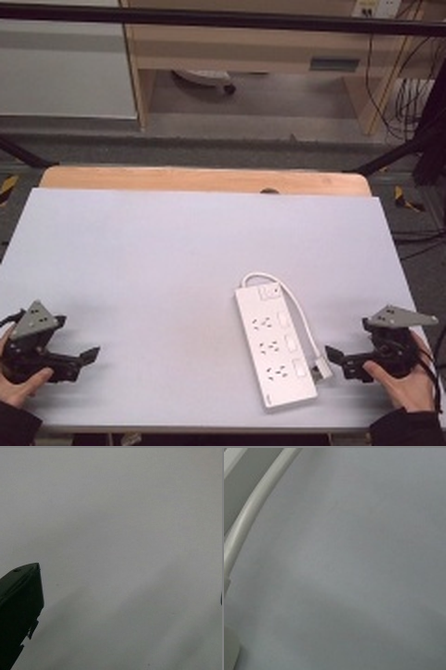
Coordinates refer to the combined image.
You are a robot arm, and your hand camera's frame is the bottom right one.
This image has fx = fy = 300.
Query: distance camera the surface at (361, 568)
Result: 13.7 centimeters
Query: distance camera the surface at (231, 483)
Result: 14.3 centimeters
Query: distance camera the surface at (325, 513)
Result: 15.4 centimeters
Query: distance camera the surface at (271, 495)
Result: 16.2 centimeters
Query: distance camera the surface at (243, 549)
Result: 14.5 centimeters
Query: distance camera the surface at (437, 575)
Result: 13.4 centimeters
